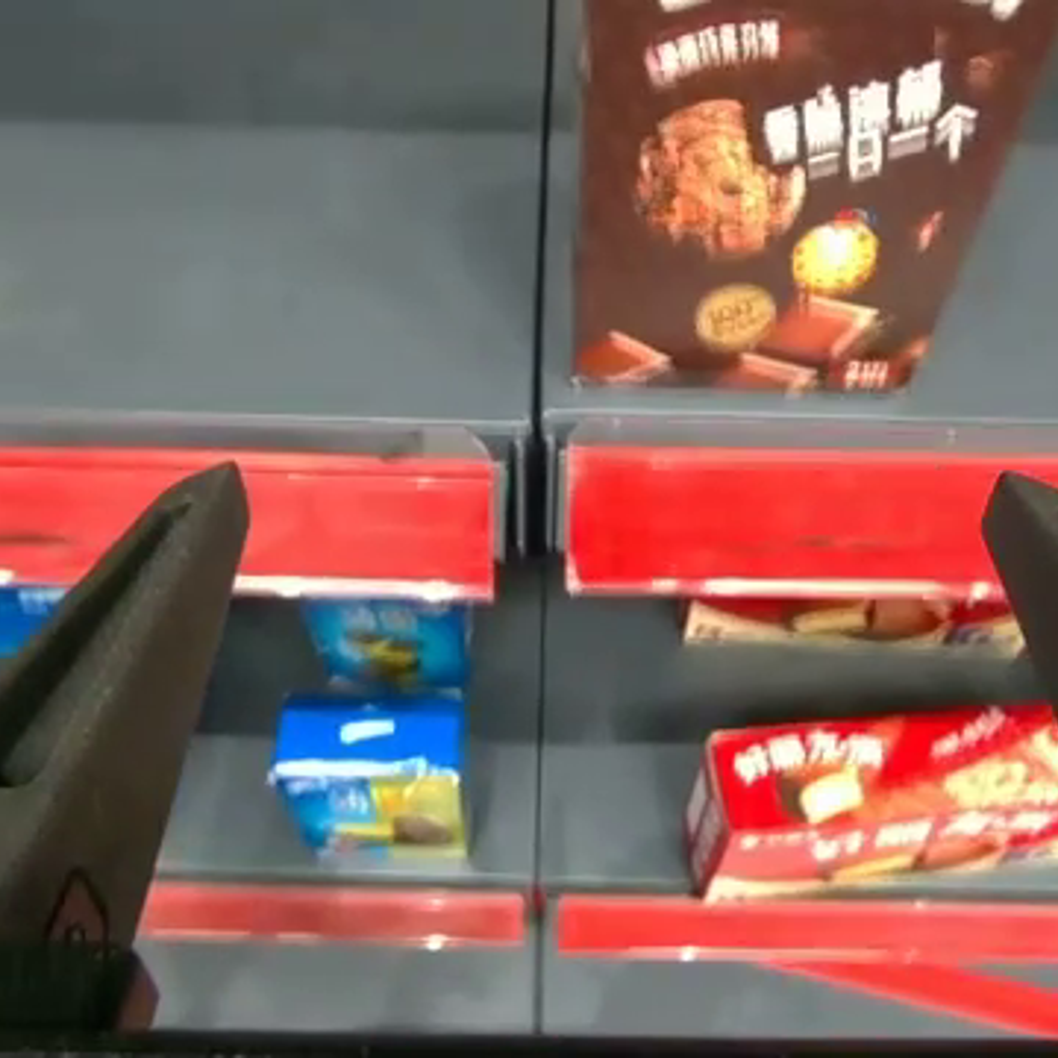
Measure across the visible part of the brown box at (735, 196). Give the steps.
True size ≈ 8.9 cm
Edge pixels: (580, 196), (991, 196)
Apparent size = 991 - 580 = 411 px
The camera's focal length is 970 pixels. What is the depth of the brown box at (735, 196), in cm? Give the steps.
Depth = focal length * true size / apparent size = 970 * 8.9 / 411 = 21.0 cm
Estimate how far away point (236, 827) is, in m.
0.574
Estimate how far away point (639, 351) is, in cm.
24.8
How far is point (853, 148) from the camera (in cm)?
20.0
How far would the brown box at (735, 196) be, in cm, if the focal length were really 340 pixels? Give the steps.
Depth = focal length * true size / apparent size = 340 * 8.9 / 411 = 7.4 cm
